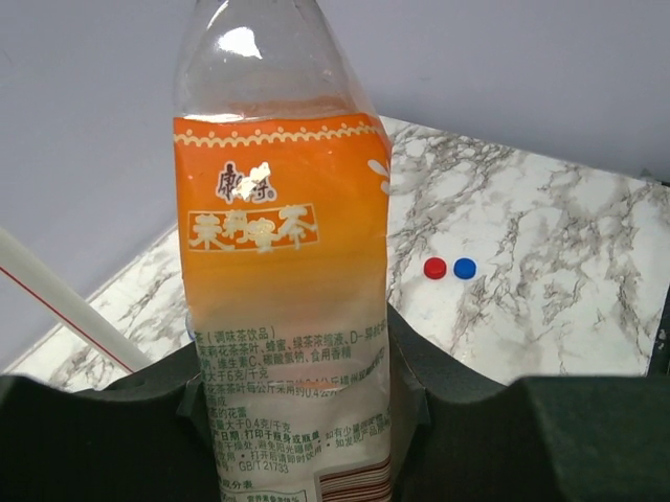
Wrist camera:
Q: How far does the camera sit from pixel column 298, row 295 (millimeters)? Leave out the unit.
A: 69
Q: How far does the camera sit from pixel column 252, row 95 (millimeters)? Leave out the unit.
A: 71
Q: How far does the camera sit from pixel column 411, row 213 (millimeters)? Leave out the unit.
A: 671
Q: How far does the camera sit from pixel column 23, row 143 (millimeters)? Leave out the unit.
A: 509
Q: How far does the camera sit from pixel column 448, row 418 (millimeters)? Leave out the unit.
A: 47
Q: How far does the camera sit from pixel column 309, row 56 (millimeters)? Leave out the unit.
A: 75
